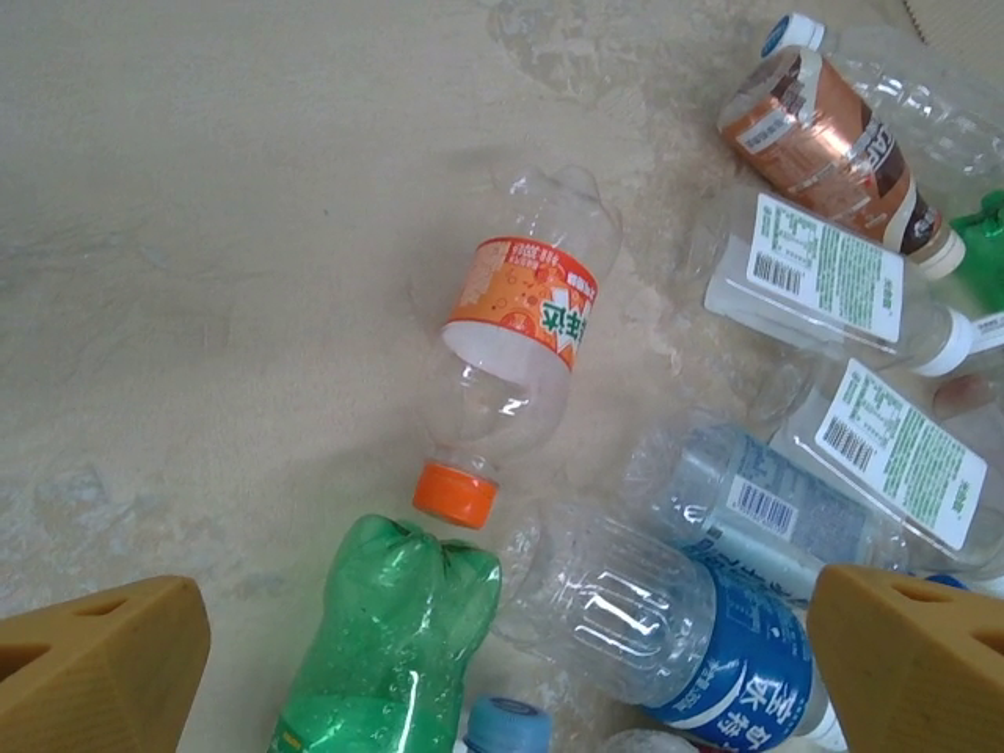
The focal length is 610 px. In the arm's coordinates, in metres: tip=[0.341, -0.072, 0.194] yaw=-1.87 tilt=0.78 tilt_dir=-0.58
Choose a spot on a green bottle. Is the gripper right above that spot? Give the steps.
Green bottle: pixel (385, 659)
Spot straight below the gripper: (402, 572)
Offset right in the picture: about -0.004 m
Offset up in the picture: about -0.027 m
Picture right, in the arm's axes = (cos(yaw), sin(yaw)) = (cos(-1.87), sin(-1.87)) = (-0.295, -0.956)
Picture up, in the arm's axes = (-sin(yaw), cos(yaw)) = (0.956, -0.295)
Move = offset right * picture right + offset up * picture up = -0.004 * (-0.295, -0.956) + (-0.027) * (0.956, -0.295) = (-0.025, 0.012) m
Target = tip + move = (0.341, -0.072) + (-0.025, 0.012) = (0.316, -0.060) m
Length of the move = sqrt((-0.025)^2 + 0.012^2) = 0.028 m
Lined up (within 0.02 m)? 0.028 >= 0.02, so no
